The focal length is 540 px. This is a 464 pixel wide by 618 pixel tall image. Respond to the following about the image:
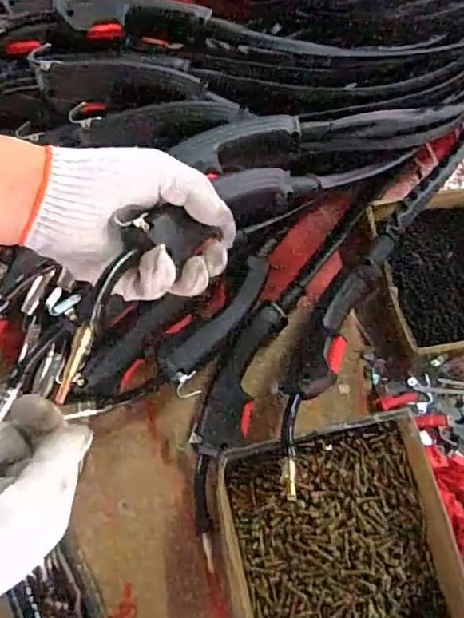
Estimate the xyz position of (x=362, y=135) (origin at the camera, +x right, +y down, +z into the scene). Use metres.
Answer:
(0.138, -0.185, 0.569)

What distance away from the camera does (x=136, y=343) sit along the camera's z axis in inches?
20.63

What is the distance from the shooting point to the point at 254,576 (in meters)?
0.503

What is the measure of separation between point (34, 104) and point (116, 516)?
405 mm

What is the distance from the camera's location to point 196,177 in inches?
14.99

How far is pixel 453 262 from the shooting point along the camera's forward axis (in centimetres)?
61.4

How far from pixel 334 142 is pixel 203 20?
20.1cm

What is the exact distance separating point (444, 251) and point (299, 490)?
0.313 meters

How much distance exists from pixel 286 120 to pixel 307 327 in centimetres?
21.5

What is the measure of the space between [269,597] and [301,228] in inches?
14.91

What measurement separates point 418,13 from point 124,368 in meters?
0.539

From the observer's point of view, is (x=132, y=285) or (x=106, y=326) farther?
(x=106, y=326)

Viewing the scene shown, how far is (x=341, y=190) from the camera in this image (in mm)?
653

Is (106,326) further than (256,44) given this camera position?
No

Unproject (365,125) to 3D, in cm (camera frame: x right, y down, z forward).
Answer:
(14.0, -19.2, 56.1)

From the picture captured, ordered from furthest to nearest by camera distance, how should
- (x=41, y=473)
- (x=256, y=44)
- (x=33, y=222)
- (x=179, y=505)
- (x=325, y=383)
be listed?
(x=256, y=44)
(x=179, y=505)
(x=325, y=383)
(x=33, y=222)
(x=41, y=473)

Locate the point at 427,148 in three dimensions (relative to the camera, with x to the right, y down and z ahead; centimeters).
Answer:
(24.0, -19.7, 65.7)

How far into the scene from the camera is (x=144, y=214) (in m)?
0.379

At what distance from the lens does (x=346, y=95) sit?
605 millimetres

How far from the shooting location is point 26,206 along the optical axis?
0.346 m

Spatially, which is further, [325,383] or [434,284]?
[434,284]

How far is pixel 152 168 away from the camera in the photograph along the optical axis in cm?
36.9

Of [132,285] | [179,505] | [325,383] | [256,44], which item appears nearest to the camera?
[132,285]
